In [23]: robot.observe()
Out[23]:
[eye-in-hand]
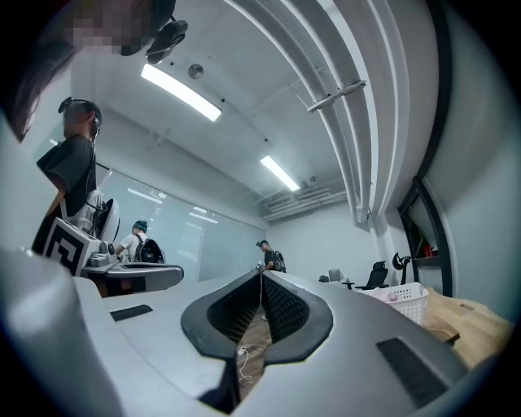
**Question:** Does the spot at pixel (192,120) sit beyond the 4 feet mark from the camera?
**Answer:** yep

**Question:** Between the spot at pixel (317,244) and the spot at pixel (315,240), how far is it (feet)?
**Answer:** 0.3 feet

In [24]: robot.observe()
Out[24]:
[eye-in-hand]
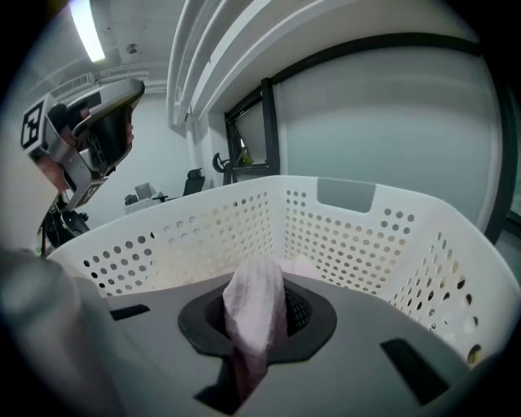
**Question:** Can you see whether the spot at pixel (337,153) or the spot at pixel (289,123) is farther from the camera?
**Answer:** the spot at pixel (289,123)

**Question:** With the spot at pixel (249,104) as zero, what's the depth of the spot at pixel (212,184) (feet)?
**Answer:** 3.2 feet

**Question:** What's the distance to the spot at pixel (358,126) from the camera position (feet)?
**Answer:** 1.8 feet

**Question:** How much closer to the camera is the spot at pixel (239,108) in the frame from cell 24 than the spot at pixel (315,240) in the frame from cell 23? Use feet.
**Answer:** 6.5 feet

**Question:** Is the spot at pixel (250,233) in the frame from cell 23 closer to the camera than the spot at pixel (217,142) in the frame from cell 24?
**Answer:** nope

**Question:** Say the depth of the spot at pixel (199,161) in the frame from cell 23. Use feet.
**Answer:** 9.8 feet

